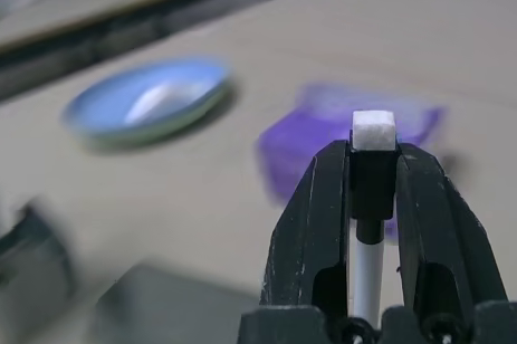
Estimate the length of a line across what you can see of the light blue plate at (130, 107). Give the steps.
Physical size ≈ 18.3 cm
Edge pixels: (70, 127), (228, 77)
Size in pixels = √((228 - 70)² + (127 - 77)²) = 166 px
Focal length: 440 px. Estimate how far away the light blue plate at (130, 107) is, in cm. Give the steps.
Depth = focal length × physical size / size in pixels = 440 × 18.3 / 166 = 48.5 cm
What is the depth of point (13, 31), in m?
1.074
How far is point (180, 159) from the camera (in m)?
0.448
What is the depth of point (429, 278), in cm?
8.2
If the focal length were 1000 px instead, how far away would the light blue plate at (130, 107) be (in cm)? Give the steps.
Depth = focal length × physical size / size in pixels = 1000 × 18.3 / 166 = 110.2 cm
